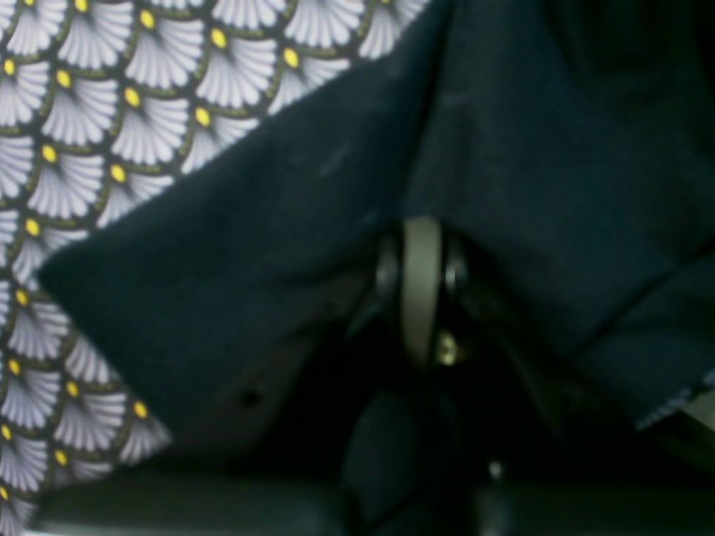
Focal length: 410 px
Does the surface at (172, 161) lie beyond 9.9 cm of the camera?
Yes

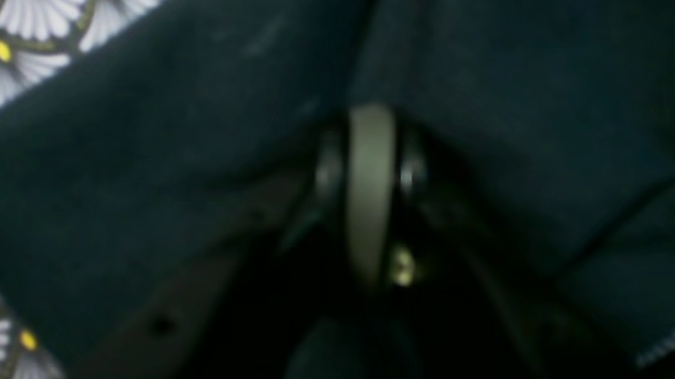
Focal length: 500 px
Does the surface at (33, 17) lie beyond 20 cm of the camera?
No

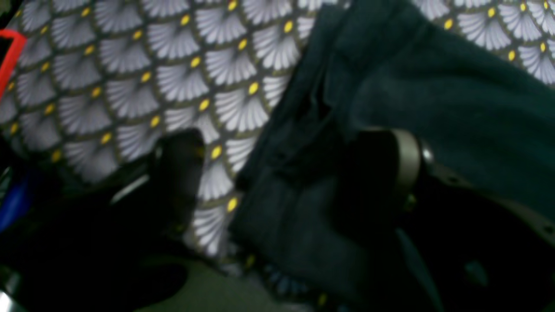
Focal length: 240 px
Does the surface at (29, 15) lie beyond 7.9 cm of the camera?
Yes

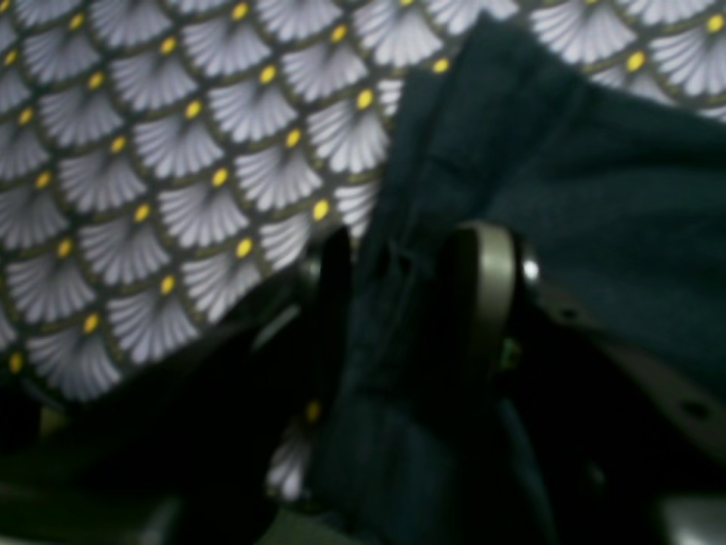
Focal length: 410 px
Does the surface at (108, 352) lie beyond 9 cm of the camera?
Yes

